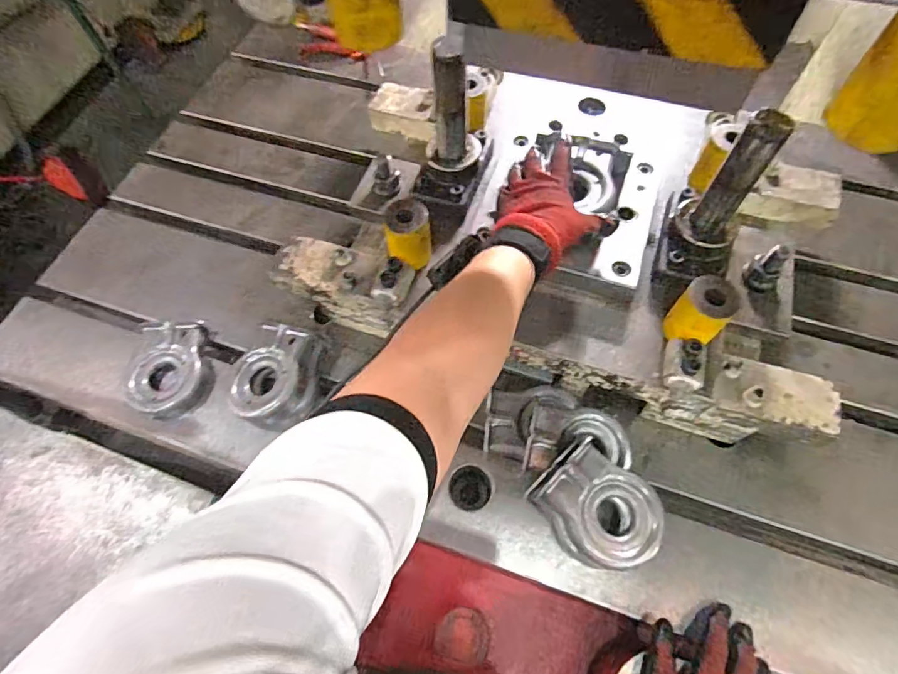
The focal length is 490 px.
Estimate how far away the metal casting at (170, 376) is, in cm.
63.5
